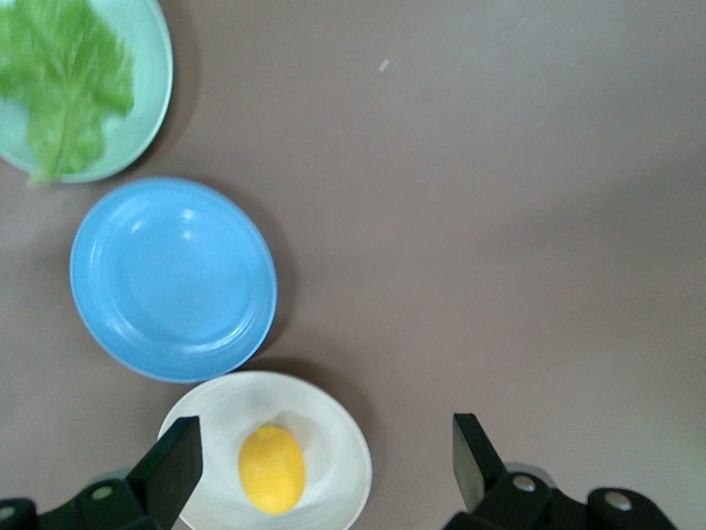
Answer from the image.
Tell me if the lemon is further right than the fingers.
nope
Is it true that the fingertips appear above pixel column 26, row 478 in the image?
yep
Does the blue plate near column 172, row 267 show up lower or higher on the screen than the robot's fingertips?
higher
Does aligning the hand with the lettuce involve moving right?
nope
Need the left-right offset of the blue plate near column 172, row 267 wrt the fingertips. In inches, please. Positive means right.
-6.4
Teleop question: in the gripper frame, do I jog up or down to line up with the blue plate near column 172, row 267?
up
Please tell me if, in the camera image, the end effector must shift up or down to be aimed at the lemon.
down
